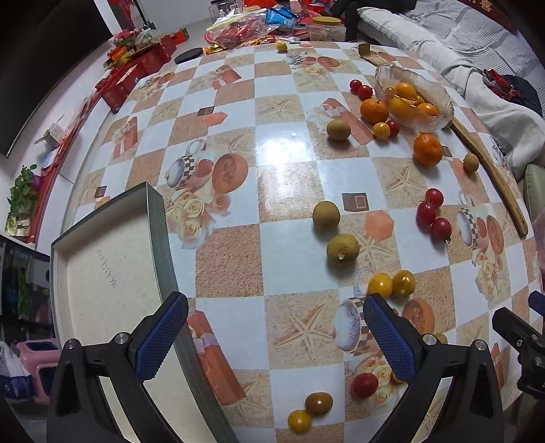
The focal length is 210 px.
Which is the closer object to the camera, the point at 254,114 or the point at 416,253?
the point at 416,253

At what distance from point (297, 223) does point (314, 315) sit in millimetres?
82

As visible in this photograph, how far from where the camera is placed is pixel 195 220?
8.05 inches

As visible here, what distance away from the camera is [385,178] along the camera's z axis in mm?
198

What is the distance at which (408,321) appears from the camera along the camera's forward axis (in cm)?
7.0

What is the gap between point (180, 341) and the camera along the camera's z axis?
13.3 cm

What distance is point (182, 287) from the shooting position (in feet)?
0.59

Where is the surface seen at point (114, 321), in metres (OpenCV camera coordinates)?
(-0.176, 0.108, 0.164)

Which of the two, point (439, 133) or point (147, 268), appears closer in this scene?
point (147, 268)

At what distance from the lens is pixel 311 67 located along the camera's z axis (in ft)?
0.97

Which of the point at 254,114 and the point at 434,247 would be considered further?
the point at 254,114

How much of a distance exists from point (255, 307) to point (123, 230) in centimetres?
17.9

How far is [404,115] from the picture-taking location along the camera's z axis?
0.20 metres

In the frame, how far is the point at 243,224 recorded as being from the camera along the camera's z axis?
0.20 meters

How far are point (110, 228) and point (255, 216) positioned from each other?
7.50 inches

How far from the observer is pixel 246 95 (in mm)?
276

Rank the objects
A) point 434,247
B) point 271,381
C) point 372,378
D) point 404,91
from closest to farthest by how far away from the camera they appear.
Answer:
point 372,378
point 271,381
point 434,247
point 404,91

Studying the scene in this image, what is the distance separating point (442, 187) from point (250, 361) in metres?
0.27

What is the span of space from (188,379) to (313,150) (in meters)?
0.25

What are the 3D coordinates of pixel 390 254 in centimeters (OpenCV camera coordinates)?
(10.7, 2.9, 16.9)

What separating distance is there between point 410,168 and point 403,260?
110 millimetres

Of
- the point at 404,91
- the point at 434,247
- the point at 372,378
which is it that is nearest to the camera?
the point at 372,378

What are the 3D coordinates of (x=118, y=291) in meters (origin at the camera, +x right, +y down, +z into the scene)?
(-0.171, 0.075, 0.177)
